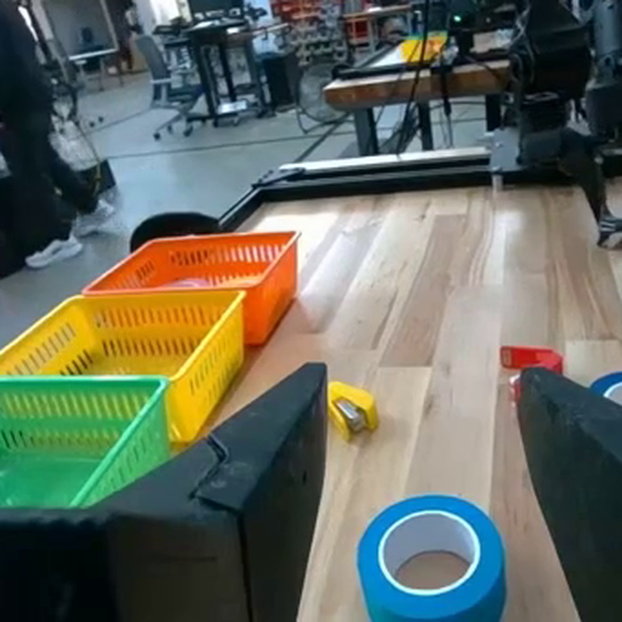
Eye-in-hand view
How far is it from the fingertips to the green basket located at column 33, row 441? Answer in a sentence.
The straight-line distance between the gripper tips and the green basket is 0.349 metres.

